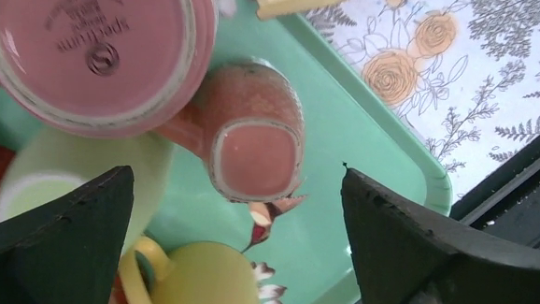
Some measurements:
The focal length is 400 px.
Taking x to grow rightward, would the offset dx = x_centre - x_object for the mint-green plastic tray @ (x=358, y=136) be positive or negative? negative
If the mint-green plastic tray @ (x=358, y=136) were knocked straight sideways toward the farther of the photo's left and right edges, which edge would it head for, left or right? left
